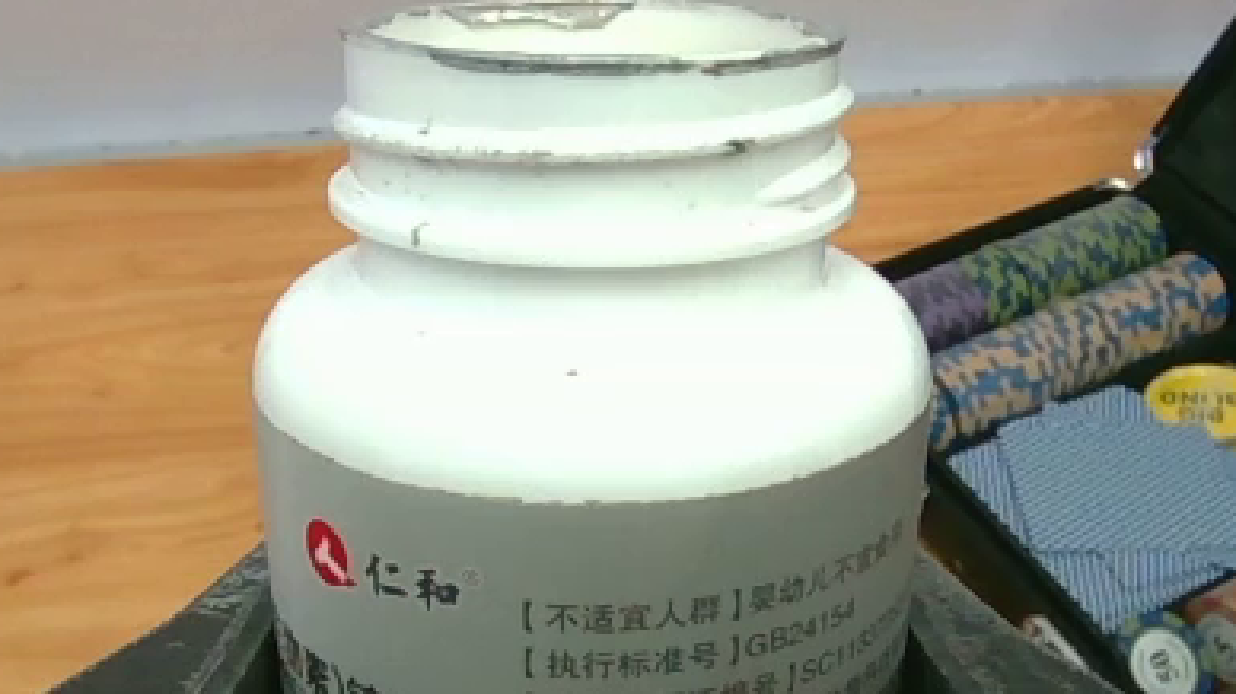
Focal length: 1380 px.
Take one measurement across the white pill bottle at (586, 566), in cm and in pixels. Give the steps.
Physical size: about 4.5 cm
Opposite edges: (272, 566), (912, 566)
Size in pixels = 912 - 272 = 640 px
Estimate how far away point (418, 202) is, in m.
0.083
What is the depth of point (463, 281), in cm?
8.4
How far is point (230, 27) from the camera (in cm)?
70.3
